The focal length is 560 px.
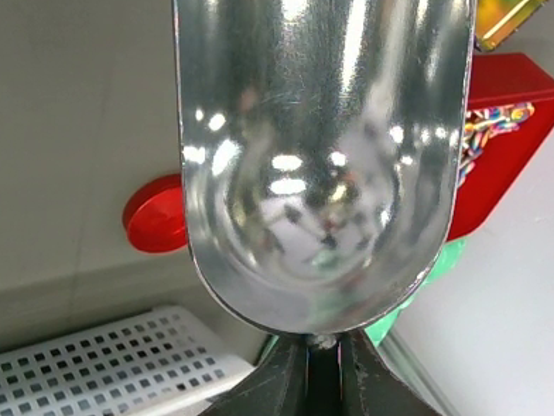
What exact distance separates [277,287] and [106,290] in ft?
1.075

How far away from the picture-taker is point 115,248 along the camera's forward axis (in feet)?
1.292

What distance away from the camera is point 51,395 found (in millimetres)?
372

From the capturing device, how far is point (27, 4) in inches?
10.01

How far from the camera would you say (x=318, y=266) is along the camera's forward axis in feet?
0.403

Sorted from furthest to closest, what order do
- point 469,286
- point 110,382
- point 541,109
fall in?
point 469,286 > point 541,109 > point 110,382

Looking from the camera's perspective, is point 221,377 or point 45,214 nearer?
point 45,214

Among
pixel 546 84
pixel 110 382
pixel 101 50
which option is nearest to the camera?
pixel 101 50

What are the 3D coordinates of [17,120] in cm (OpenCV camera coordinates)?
(-12.6, -4.2, 29.0)

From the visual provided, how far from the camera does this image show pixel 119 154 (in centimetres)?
33.8

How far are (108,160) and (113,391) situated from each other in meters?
0.159

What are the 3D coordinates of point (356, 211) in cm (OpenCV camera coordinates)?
(1.8, 0.1, 12.2)

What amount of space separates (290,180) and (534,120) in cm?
45.4

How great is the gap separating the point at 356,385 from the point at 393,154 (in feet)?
0.171

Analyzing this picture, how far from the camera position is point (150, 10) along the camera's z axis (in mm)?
283

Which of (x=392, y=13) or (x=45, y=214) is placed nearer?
(x=392, y=13)

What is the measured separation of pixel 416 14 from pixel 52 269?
1.063 ft

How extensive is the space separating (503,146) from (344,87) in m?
0.469

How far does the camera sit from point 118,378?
393mm

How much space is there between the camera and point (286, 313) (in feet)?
0.403

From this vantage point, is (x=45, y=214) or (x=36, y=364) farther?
(x=36, y=364)

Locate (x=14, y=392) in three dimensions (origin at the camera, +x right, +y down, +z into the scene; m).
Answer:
(-0.170, 0.121, 0.370)

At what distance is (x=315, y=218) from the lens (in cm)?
12.2
